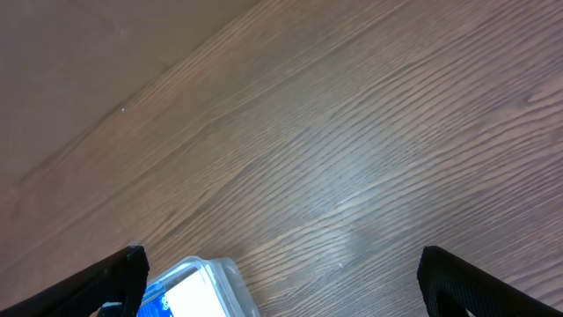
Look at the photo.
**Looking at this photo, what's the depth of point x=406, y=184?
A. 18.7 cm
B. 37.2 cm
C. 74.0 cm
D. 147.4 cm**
B

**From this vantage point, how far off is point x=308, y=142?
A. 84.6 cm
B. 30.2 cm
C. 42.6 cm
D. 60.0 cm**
C

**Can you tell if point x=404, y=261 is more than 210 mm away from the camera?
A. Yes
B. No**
A

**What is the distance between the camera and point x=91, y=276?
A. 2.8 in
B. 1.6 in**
A

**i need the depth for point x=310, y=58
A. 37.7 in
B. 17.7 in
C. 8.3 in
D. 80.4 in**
B

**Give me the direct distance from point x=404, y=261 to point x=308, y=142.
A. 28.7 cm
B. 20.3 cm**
B

